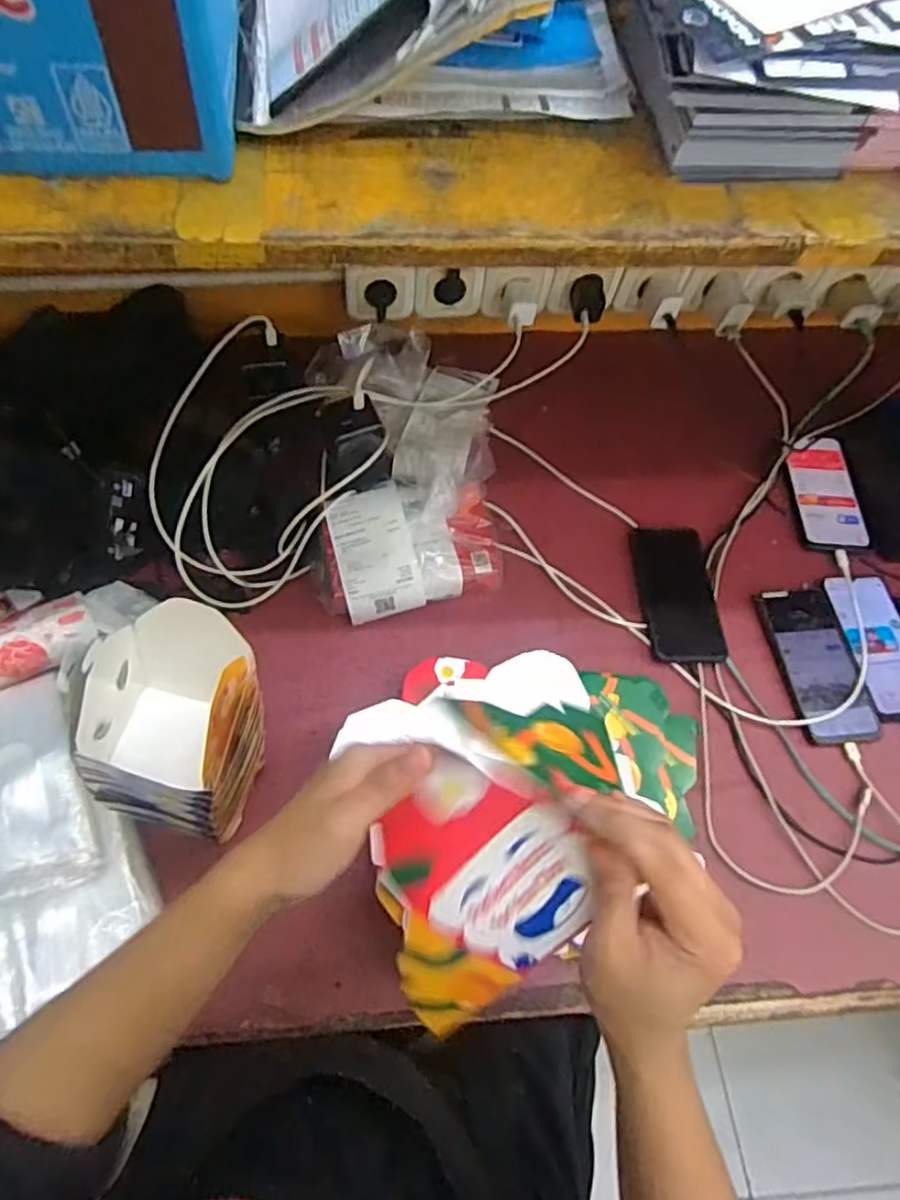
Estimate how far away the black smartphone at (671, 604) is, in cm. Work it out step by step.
Opposite edges: (660, 527), (691, 664)
Physical size across the view ≈ 15.4 cm
Apparent size = √((691 − 660)² + (664 − 527)²) = 140 px
Focal length ≈ 680 px
Depth = focal length × physical size / apparent size = 680 × 15.4 / 140 = 74.8 cm
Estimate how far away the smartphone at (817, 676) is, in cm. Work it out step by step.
Opposite edges: (786, 591), (849, 743)
Physical size across the view ≈ 17.2 cm
Apparent size = √((849 − 786)² + (743 − 591)²) = 165 px
Depth = focal length × physical size / apparent size = 680 × 17.2 / 165 = 70.9 cm
